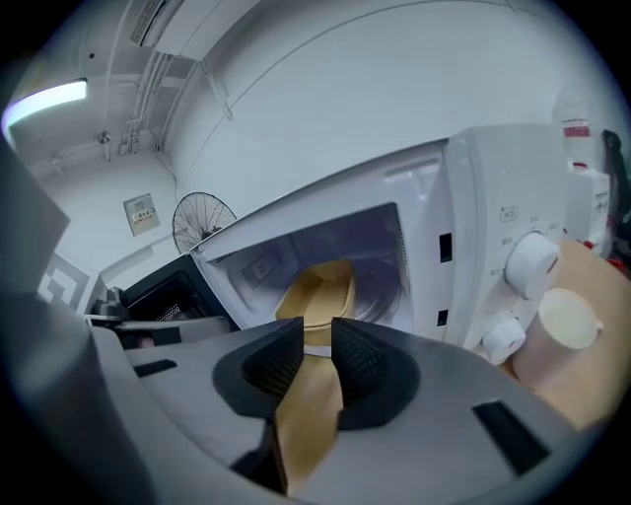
The nearer to the camera, of pixel (322, 209) and pixel (391, 303), is pixel (322, 209).
From the lens, pixel (180, 238) is about 103.4 cm away.
In this image, the depth of pixel (405, 218) is roughly 9.7 cm.
The estimated depth of pixel (358, 190) from the camera is 9.9 cm.
In the real scene, pixel (403, 321) and pixel (391, 303) are separated by 4.2 cm, point to point.
Pixel (257, 225) appears at a camera distance of 14.1 cm.
The camera is separated from pixel (403, 321) by 18.6 cm.
The straight-line distance between pixel (257, 225) and pixel (358, 190) is 9.9 cm.
